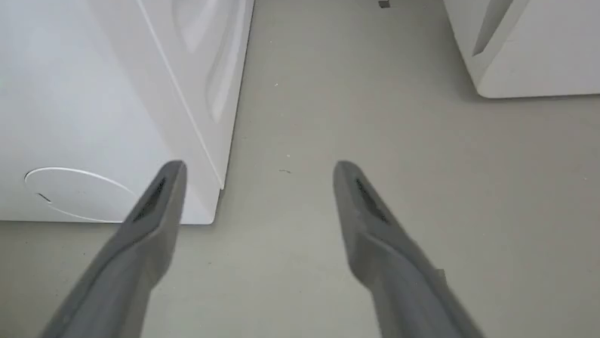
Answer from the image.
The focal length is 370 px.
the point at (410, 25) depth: 58.0 cm.
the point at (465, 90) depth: 49.7 cm.
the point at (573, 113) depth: 46.1 cm.
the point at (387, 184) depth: 43.3 cm.
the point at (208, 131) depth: 36.5 cm.
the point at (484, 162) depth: 43.7 cm.
